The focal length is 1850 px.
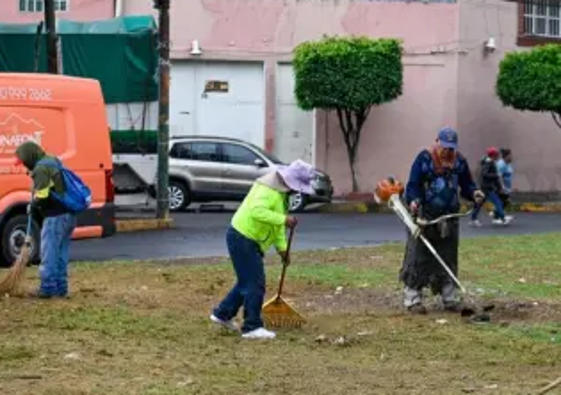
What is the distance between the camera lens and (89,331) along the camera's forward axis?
15.0m

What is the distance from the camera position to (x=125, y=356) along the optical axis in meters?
13.6

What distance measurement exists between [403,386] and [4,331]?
13.3 feet

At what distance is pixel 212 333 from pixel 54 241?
2.87m

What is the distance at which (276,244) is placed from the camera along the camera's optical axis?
1473 cm

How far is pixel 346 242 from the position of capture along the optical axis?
27.7 m

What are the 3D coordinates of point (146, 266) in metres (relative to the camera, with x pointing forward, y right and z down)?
(21.82, -1.57, 0.81)

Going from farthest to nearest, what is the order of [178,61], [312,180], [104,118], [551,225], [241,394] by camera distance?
[178,61] → [551,225] → [104,118] → [312,180] → [241,394]

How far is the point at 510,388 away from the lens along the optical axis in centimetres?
1219

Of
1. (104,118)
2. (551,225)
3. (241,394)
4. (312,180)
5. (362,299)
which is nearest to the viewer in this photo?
(241,394)

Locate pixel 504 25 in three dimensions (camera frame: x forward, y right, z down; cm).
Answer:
(4551, 553, -423)

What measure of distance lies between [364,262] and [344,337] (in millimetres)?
7610

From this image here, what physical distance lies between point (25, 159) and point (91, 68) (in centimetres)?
1946

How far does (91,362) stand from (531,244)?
14.0 meters

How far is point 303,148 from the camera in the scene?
44227 millimetres

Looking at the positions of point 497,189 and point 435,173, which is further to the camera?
point 497,189

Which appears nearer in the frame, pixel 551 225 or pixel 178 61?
pixel 551 225

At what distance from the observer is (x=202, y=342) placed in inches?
569

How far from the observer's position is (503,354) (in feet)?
45.8

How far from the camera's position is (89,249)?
26.2 meters

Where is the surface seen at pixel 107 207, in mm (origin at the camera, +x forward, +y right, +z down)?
(23570, -2194, 125)

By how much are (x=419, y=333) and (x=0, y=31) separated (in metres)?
23.4
